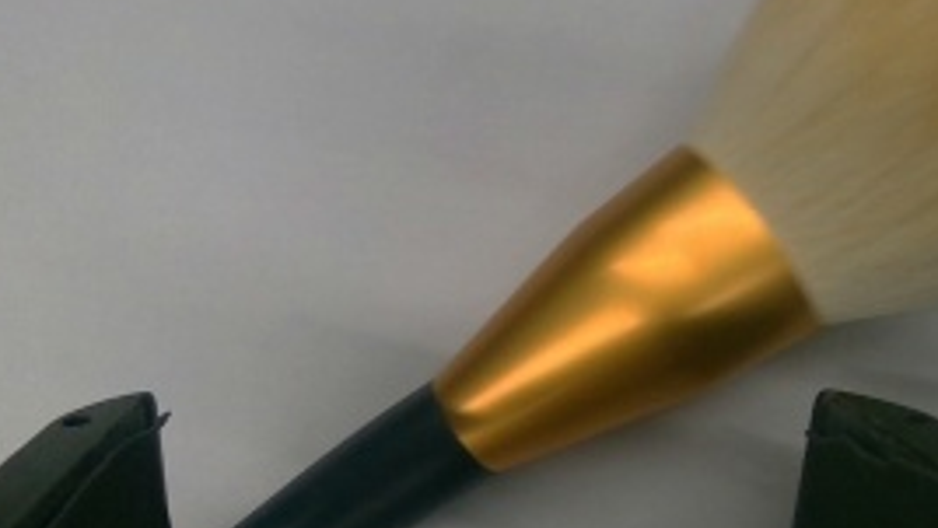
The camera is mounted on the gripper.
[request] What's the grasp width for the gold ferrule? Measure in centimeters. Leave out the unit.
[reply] 2.6
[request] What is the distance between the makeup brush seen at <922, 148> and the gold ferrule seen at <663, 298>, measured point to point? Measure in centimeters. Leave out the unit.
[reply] 3.2
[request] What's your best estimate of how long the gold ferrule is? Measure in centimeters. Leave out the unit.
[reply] 4.7
